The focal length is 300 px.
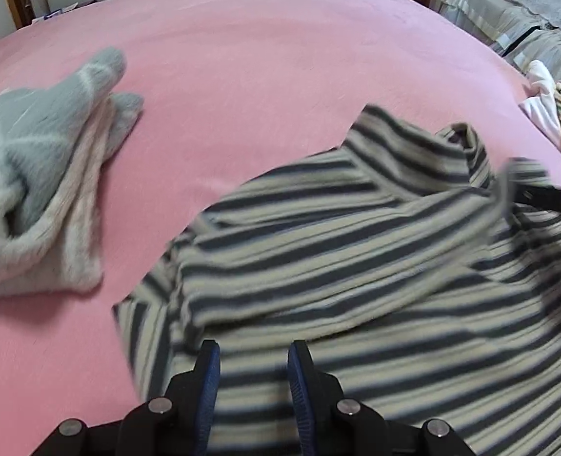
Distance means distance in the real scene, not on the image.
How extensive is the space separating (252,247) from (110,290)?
0.092 metres

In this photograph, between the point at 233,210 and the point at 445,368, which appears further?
the point at 233,210

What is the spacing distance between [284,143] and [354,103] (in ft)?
0.369

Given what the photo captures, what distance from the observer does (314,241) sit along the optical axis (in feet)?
0.588

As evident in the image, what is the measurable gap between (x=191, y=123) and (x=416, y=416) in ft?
0.912

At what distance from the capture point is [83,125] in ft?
0.542

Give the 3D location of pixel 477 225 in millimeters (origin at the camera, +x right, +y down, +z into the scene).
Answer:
(154, -8, 199)

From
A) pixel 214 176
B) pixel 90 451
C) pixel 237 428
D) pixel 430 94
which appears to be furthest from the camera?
pixel 430 94

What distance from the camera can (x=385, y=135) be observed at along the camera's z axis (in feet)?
0.684

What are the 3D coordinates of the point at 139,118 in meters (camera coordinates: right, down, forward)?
(-0.134, -0.112, 0.258)

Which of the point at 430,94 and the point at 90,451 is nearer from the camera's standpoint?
the point at 90,451

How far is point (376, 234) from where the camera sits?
18.7 centimetres

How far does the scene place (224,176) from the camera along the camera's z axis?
217 mm

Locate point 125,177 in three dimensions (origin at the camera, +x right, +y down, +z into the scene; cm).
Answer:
(-12.1, -4.4, 21.3)

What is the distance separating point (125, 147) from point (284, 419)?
0.242m

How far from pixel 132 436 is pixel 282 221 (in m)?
0.147

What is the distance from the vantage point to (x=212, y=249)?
169mm

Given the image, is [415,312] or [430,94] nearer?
[415,312]

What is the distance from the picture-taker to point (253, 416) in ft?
0.396

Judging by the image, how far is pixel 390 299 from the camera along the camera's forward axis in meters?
0.162

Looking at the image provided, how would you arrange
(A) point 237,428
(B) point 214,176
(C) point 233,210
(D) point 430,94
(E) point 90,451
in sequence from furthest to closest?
(D) point 430,94 > (B) point 214,176 > (C) point 233,210 > (A) point 237,428 > (E) point 90,451

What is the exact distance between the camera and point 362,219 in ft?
0.630

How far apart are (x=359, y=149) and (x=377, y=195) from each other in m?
0.038
